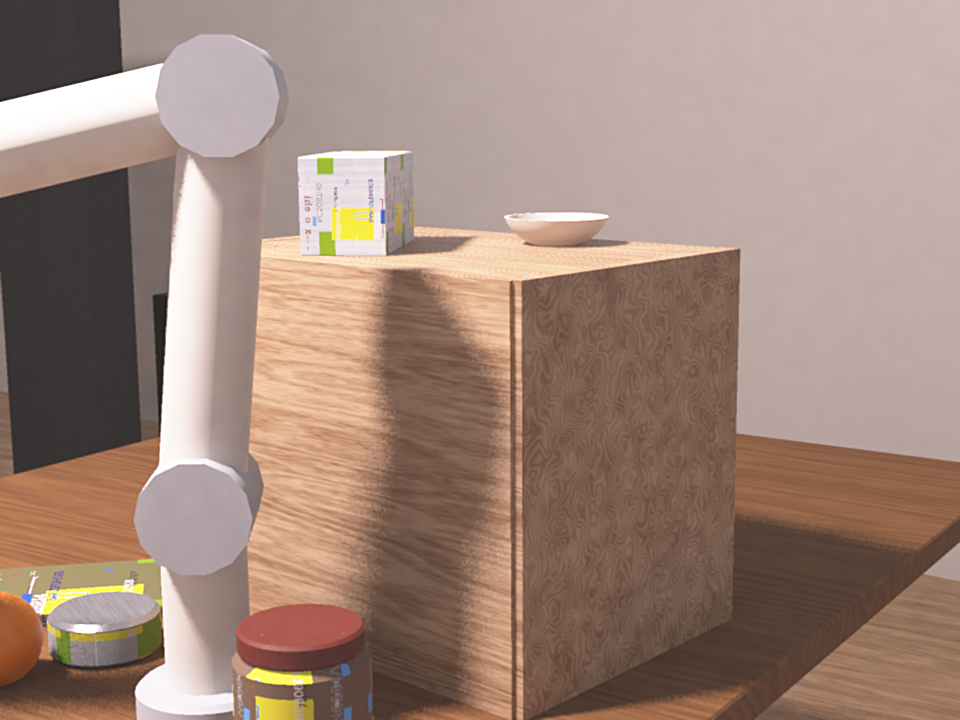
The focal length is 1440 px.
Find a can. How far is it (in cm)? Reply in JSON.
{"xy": [104, 630], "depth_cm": 107.5}
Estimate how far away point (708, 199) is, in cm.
361.9
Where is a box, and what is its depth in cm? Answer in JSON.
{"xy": [355, 203], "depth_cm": 108.8}
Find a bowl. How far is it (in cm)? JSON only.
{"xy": [556, 228], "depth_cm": 113.5}
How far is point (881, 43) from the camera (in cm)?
328.5
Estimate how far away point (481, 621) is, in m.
0.994
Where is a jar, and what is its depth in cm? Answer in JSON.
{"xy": [302, 665], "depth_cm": 80.8}
